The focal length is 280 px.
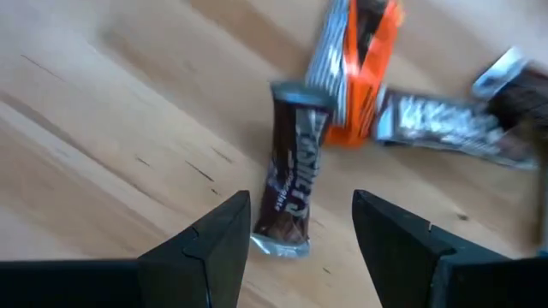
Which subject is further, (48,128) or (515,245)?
(515,245)

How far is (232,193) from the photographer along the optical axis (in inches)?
5.69

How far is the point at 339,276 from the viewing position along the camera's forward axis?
0.15 m

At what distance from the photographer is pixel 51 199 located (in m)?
0.14

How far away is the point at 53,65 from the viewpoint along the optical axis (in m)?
0.13

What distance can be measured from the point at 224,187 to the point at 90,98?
7.9 cm

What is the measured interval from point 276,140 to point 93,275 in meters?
0.10

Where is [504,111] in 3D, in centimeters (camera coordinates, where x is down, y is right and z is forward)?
(-2.1, 11.4, 14.0)

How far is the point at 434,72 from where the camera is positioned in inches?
5.75

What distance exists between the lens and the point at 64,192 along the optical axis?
0.14 m

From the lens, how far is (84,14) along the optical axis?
0.13 metres

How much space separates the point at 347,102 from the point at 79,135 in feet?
0.43

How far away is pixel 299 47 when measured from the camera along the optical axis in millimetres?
140

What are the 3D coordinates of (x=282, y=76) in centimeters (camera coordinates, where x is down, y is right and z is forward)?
(-3.9, 0.1, 14.1)

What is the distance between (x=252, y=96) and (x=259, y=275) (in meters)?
0.10

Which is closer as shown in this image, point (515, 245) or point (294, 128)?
point (294, 128)

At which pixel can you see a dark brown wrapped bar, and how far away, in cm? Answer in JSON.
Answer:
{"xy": [295, 180], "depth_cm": 12.9}
